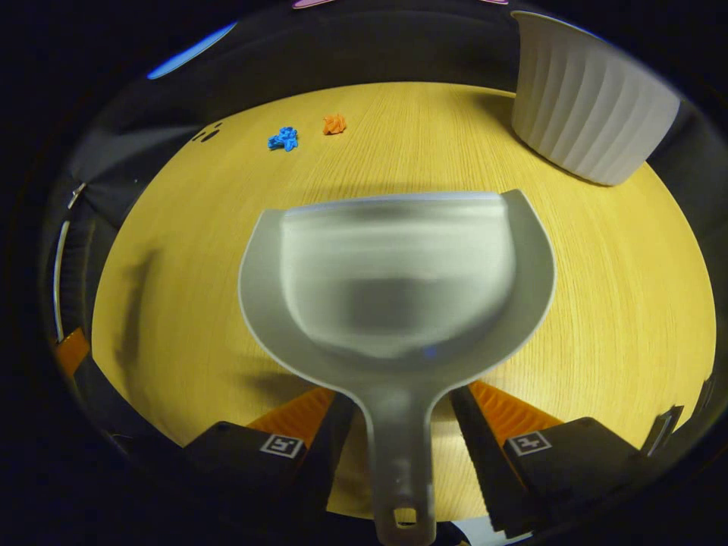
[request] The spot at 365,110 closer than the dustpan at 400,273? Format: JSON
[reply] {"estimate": false}
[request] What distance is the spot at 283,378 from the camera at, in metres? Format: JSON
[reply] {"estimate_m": 0.154}
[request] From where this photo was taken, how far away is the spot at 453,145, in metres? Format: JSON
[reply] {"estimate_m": 0.223}
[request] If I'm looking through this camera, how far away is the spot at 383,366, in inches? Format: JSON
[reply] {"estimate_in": 5.4}
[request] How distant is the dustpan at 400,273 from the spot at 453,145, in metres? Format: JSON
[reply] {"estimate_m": 0.186}
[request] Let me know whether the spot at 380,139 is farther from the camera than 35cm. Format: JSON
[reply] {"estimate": false}
